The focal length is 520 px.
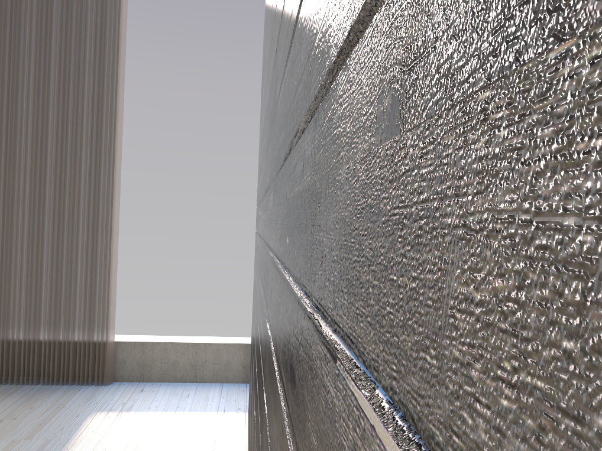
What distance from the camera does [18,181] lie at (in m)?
3.20

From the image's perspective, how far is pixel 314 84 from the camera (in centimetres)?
35

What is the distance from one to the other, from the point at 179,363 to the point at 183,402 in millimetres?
390

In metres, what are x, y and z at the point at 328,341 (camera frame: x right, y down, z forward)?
(0.01, 0.06, 0.25)

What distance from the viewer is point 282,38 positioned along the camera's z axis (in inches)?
30.8

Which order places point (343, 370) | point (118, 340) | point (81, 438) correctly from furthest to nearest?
point (118, 340) > point (81, 438) > point (343, 370)

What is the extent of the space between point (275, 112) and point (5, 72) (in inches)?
117

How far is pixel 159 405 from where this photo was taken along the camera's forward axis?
116 inches

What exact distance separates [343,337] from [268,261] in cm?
74

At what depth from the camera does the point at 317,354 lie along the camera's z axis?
0.93 feet

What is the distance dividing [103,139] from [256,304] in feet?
6.20

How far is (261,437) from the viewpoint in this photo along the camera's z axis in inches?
39.3

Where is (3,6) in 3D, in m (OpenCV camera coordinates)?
(-1.81, -1.33, 3.18)

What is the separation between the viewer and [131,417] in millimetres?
2762

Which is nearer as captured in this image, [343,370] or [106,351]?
[343,370]

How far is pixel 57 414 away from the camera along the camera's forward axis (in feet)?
9.06

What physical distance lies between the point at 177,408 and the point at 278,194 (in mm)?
2526

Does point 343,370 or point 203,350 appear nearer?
point 343,370

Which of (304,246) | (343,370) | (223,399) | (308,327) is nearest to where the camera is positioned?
(343,370)

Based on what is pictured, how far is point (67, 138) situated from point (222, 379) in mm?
1805

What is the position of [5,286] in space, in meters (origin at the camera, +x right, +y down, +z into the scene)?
(-1.81, 0.38, 3.21)

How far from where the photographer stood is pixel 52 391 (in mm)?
3117

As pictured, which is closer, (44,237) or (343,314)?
(343,314)
